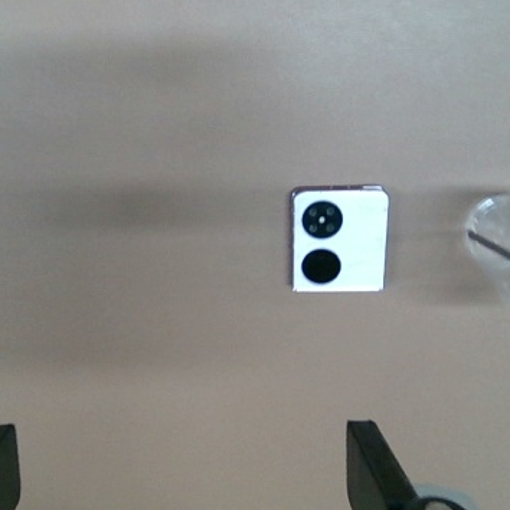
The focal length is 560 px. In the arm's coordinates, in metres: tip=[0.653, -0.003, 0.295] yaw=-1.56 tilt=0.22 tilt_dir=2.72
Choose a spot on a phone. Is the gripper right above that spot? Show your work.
Phone: pixel (339, 222)
Going straight down, the gripper lands at: (236, 188)
Gap right in the image ≈ 0.084 m
Gap up in the image ≈ -0.027 m
Image right, in the arm's axes = (cos(yaw), sin(yaw)) = (cos(-1.56), sin(-1.56)) = (0.011, -1.000)
Image up, in the arm's axes = (-sin(yaw), cos(yaw)) = (1.000, 0.011)
Move = gap right × image right + gap up × image up = 0.084 × (0.011, -1.000) + (-0.027) × (1.000, 0.011) = (-0.026, -0.084) m
Goal = tip + move = (0.653, -0.003) + (-0.026, -0.084) = (0.627, -0.087) m
Distance to move = √((-0.026)² + (-0.084)²) = 0.088 m
Lined up (within 0.02 m)? 0.088 ≥ 0.02, so no
